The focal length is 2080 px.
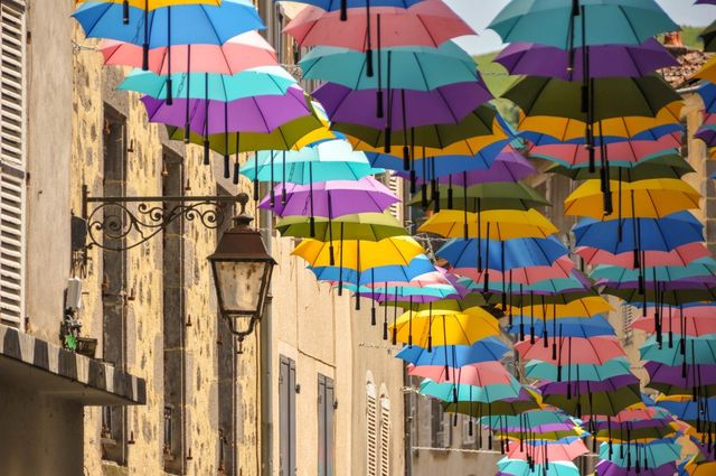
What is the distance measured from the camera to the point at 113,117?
16.7 m

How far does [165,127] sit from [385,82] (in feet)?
17.7

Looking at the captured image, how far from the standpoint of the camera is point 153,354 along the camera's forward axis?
1780cm

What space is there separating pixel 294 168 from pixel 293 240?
30.5ft

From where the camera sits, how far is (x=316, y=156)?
16938 mm

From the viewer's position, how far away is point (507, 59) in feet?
44.0

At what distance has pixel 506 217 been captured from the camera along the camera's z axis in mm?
17938

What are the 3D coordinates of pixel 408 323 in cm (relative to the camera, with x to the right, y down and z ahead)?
(58, 96, 2350)

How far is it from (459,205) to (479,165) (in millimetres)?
1919

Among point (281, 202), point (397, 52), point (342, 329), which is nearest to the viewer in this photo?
point (397, 52)

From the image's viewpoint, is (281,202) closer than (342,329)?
Yes

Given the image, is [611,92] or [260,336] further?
[260,336]

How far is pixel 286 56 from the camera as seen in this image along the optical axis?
2688 cm

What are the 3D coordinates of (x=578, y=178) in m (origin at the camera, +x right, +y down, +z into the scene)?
(1.80, -0.48, 16.89)

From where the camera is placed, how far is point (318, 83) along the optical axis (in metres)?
28.6

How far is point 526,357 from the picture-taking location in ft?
80.1

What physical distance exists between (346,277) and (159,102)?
677 centimetres

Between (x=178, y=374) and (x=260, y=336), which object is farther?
(x=260, y=336)

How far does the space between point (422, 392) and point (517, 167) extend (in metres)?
10.2

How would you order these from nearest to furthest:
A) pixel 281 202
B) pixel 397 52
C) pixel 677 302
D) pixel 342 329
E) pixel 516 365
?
pixel 397 52 → pixel 281 202 → pixel 677 302 → pixel 342 329 → pixel 516 365

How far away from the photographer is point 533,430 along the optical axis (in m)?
31.9

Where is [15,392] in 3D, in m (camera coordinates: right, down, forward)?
(-2.16, 0.97, 13.07)

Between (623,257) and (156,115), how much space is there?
25.1 ft
